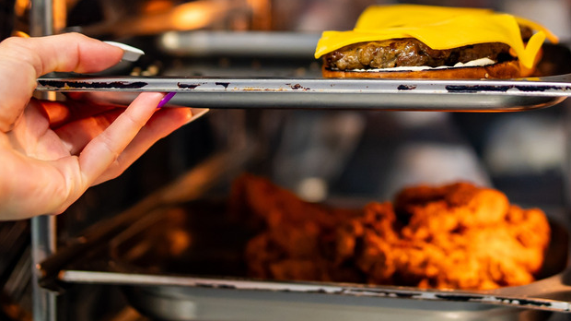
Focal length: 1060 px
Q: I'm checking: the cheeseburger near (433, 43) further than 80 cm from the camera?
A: No.
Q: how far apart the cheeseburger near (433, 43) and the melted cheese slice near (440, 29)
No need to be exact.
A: 2 cm.
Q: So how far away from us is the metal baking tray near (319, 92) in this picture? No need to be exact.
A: 58 cm.
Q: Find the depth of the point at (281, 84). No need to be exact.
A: 58 cm.
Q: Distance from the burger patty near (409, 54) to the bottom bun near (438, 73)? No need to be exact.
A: 2 cm.
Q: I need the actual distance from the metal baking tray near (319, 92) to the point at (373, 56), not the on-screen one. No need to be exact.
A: 6 cm.
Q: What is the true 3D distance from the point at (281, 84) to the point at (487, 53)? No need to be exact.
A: 13 cm.
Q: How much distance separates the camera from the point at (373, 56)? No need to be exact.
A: 63 cm.
